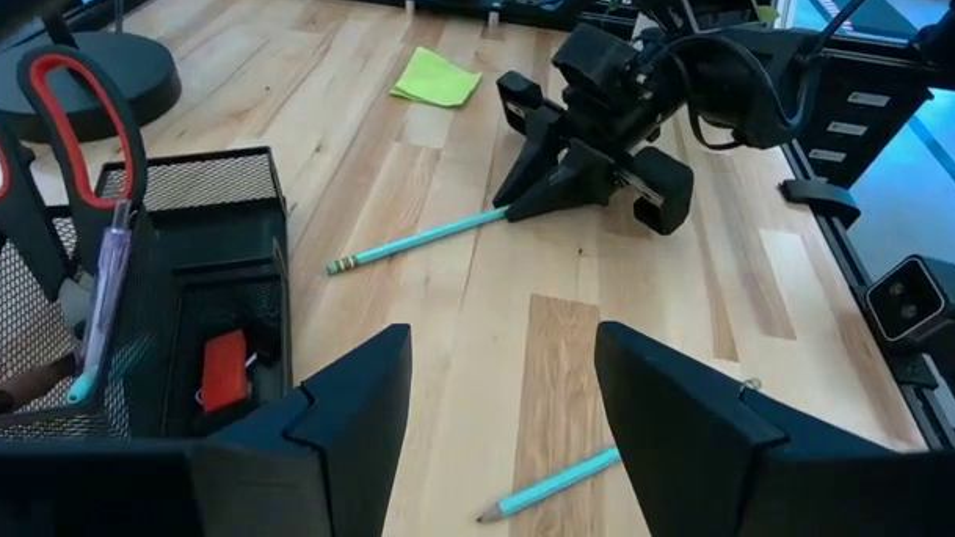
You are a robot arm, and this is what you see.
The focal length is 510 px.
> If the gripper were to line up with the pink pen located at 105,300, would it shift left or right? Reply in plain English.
Looks like left.
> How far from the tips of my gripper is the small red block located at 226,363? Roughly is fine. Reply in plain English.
About 208 millimetres from the small red block located at 226,363.
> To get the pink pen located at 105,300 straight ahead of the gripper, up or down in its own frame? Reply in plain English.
In the gripper's frame, the vertical direction toward the pink pen located at 105,300 is down.
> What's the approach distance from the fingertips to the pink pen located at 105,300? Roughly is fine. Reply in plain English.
80 millimetres from the fingertips.
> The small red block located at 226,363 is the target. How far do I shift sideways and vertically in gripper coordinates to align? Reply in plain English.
The alignment correction needed for the small red block located at 226,363 in the gripper frame is 134 millimetres left and 87 millimetres down.
